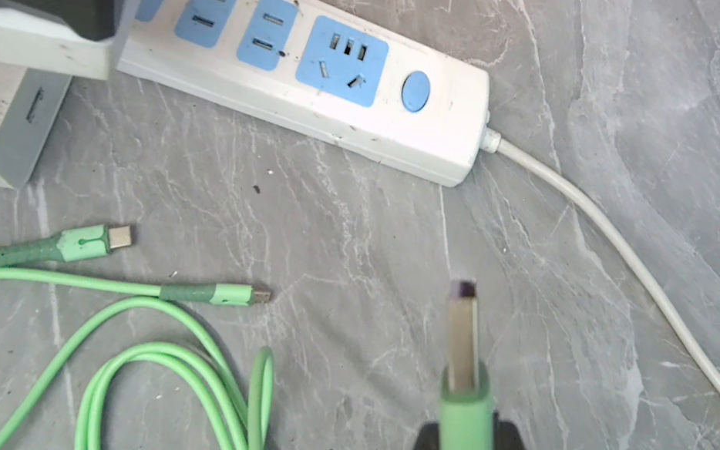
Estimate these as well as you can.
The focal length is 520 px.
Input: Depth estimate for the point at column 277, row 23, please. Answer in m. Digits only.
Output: 0.23
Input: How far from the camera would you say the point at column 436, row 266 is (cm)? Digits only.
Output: 24
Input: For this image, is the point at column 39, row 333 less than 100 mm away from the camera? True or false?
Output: false
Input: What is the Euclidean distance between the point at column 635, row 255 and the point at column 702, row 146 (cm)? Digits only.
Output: 10
